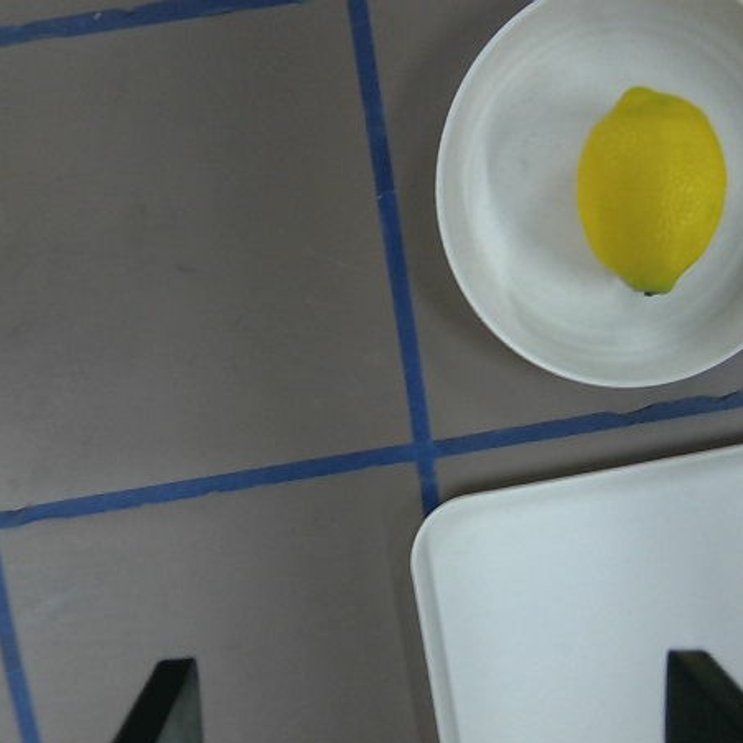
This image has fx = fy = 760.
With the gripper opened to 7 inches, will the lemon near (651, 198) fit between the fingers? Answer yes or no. Yes
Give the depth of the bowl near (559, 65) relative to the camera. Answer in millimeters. Around 382 millimeters
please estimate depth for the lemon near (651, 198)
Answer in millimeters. Around 337 millimeters
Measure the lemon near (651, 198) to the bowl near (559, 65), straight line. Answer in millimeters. Around 95 millimeters
